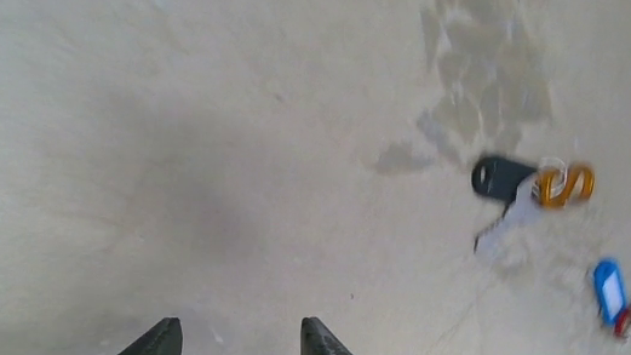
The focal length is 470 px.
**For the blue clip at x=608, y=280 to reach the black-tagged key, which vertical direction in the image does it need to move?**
Up

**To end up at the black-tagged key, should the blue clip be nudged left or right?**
Left

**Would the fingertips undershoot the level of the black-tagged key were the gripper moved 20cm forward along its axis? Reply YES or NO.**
NO

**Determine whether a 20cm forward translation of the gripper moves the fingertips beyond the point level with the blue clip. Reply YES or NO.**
YES

